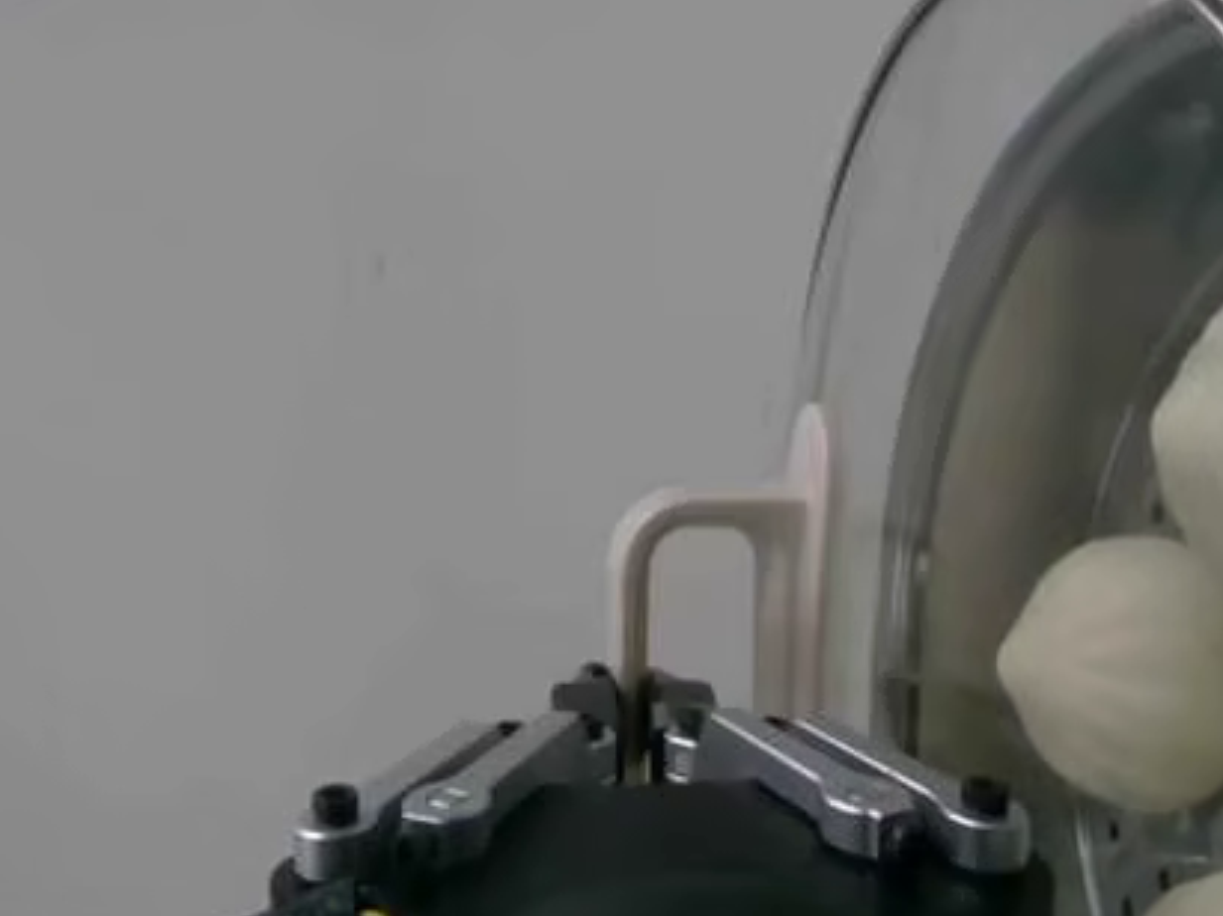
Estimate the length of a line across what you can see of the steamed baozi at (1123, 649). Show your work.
Physical span ≈ 7.4 cm
Endpoints: (1123, 539), (1123, 807)
Apparent span = 807 - 539 = 268 px
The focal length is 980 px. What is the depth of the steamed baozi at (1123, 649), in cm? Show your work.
Depth = focal length * physical span / apparent span = 980 * 7.4 / 268 = 27.1 cm
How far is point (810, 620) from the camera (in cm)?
23.8
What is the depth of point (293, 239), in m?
0.548
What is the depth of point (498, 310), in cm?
54.2
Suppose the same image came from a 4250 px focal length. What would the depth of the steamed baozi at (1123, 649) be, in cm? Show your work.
Depth = focal length * physical span / apparent span = 4250 * 7.4 / 268 = 117.4 cm
